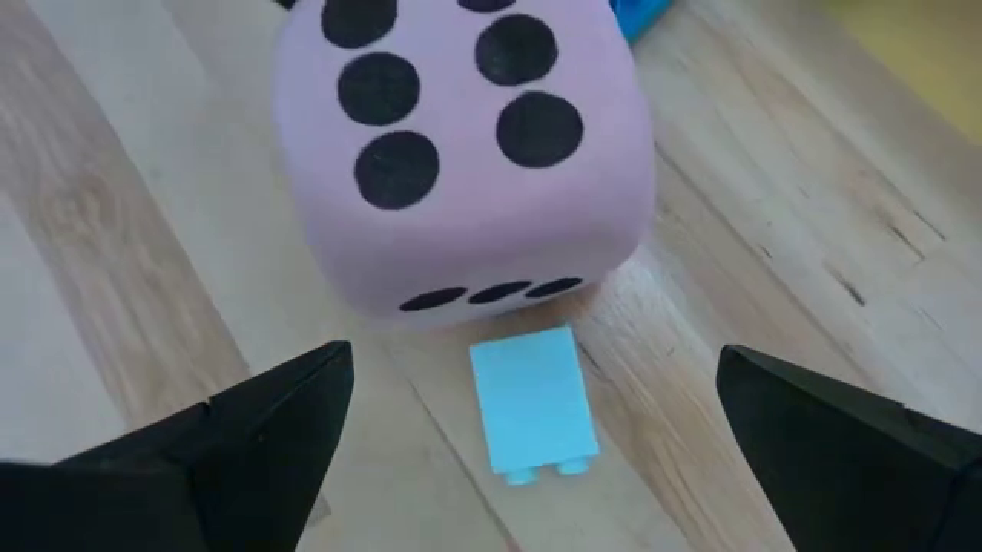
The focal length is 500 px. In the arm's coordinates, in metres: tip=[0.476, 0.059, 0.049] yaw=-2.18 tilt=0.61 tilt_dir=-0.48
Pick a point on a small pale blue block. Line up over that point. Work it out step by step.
Small pale blue block: at (537, 419)
Going straight down, the gripper lands at: (542, 375)
Offset right in the picture ≈ -0.002 m
Offset up in the picture ≈ -0.013 m
Picture right, in the arm's axes = (cos(yaw), sin(yaw)) = (cos(-2.18), sin(-2.18)) = (-0.572, -0.820)
Picture up, in the arm's axes = (-sin(yaw), cos(yaw)) = (0.820, -0.572)
Move = offset right × picture right + offset up × picture up = -0.002 × (-0.572, -0.820) + (-0.013) × (0.820, -0.572) = (-0.010, 0.009) m
Target = tip + move = (0.476, 0.059) + (-0.010, 0.009) = (0.466, 0.068) m
Length of the move = √((-0.010)² + 0.009²) = 0.013 m
Already lined up (within 0.02 m)? 0.013 < 0.02, so yes
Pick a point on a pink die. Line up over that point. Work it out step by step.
Pink die: at (462, 108)
Going straight down, the gripper lands at: (542, 375)
Offset right in the picture ≈ -0.015 m
Offset up in the picture ≈ 0.049 m
Picture right, in the arm's axes = (cos(yaw), sin(yaw)) = (cos(-2.18), sin(-2.18)) = (-0.572, -0.820)
Picture up, in the arm's axes = (-sin(yaw), cos(yaw)) = (0.820, -0.572)
Move = offset right × picture right + offset up × picture up = -0.015 × (-0.572, -0.820) + 0.049 × (0.820, -0.572) = (0.049, -0.016) m
Target = tip + move = (0.476, 0.059) + (0.049, -0.016) = (0.525, 0.043) m
Length of the move = √(0.049² + (-0.016)²) = 0.052 m
Already lined up (within 0.02 m)? 0.052 ≥ 0.02, so no
